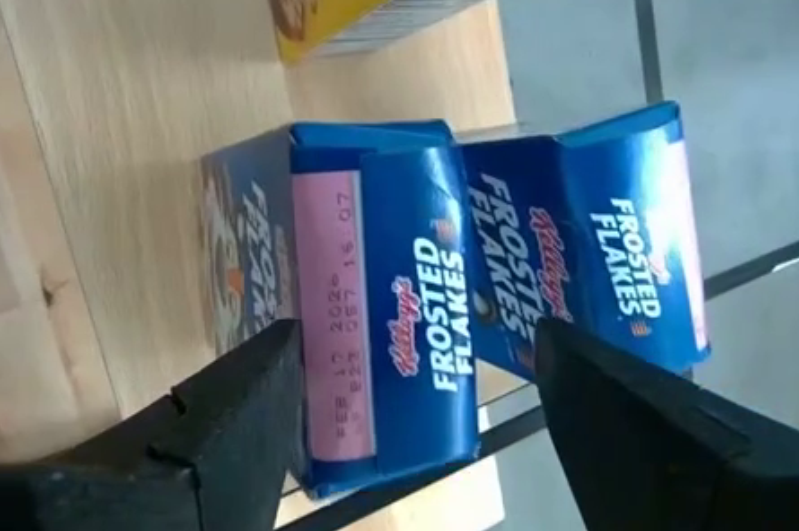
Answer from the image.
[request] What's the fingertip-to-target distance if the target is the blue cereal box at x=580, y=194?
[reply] about 5.5 cm
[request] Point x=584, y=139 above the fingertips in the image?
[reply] yes
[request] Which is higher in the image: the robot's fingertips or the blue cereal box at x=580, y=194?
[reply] the blue cereal box at x=580, y=194
